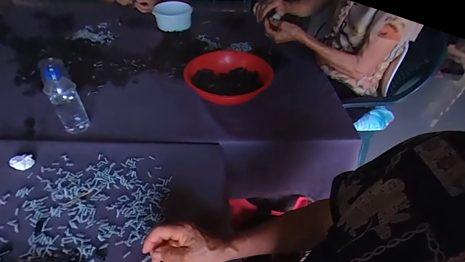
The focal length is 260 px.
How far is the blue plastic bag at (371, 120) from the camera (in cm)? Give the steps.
Opposite edges: (358, 131), (390, 110)
True size ≈ 13.6 cm
Size in the image = √((390 - 358)² + (131 - 110)²) = 38 px
Depth = focal length × true size / size in the image = 260 × 13.6 / 38 = 93.1 cm
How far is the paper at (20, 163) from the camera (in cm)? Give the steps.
Opposite edges: (8, 165), (35, 160)
True size ≈ 5.7 cm
Size in the image = √((35 - 8)² + (165 - 160)²) = 27 px
Depth = focal length × true size / size in the image = 260 × 5.7 / 27 = 54.9 cm
